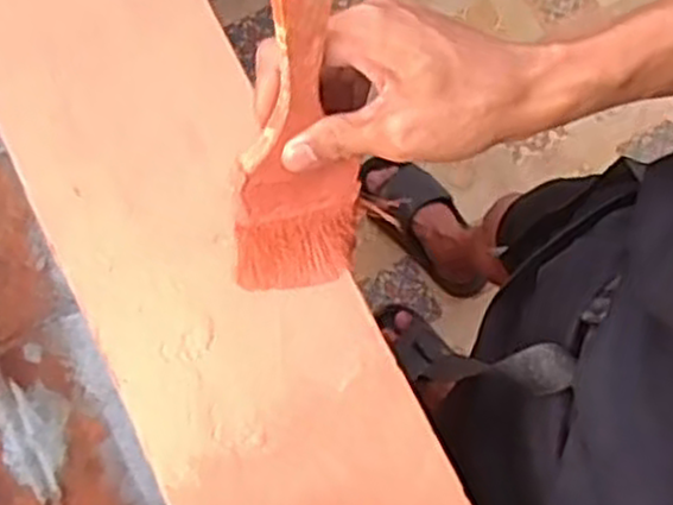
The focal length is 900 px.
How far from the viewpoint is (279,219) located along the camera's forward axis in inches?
17.56

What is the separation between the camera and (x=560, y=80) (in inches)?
15.19

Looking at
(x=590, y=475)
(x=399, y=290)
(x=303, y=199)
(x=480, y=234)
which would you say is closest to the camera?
(x=590, y=475)

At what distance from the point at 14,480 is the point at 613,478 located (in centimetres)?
137.9

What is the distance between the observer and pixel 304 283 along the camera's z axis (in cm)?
46.5

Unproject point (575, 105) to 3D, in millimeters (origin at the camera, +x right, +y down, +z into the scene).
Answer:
(104, -64, 387)

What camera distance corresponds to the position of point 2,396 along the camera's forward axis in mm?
1587

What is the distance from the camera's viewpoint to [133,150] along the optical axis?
48.1 centimetres

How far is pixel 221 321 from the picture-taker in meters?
0.464

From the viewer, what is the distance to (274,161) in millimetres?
417

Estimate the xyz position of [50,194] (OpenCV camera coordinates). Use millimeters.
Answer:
(-152, -31, 475)

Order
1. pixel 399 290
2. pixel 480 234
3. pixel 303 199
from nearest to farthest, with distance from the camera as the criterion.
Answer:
pixel 303 199, pixel 480 234, pixel 399 290

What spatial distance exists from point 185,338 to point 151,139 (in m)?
0.109

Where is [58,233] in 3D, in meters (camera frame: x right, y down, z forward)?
(-0.146, -0.010, 0.472)

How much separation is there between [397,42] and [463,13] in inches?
48.00

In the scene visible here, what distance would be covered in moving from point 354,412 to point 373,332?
4.2cm

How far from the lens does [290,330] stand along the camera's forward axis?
0.462 m

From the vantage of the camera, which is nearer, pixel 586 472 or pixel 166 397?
pixel 586 472

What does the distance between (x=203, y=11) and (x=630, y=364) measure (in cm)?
29.1

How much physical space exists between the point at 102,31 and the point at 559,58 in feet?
0.842

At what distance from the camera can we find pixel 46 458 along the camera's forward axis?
5.150 ft

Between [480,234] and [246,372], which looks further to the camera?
[480,234]

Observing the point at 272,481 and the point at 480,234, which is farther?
the point at 480,234
